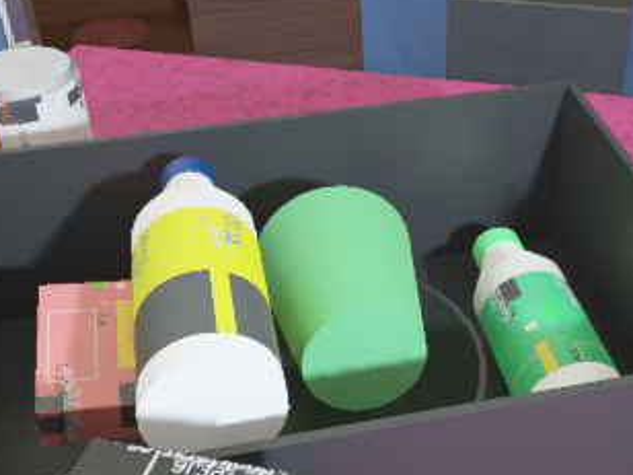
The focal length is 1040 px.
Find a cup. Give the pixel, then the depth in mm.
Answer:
(346, 295), 501 mm

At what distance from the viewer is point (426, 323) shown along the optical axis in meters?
0.59

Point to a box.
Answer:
[85, 362]

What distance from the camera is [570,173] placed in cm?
64.4

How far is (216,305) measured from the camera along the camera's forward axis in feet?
1.47

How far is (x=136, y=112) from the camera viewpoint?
2.891 ft

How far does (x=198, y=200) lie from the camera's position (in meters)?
0.51

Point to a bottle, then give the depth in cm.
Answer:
(533, 319), 54.8 cm

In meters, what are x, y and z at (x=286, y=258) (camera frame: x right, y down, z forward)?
(-0.015, 0.011, 0.544)

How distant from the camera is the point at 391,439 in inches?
16.22

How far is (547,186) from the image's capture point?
0.67 metres

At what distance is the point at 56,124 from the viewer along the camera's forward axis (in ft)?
2.30
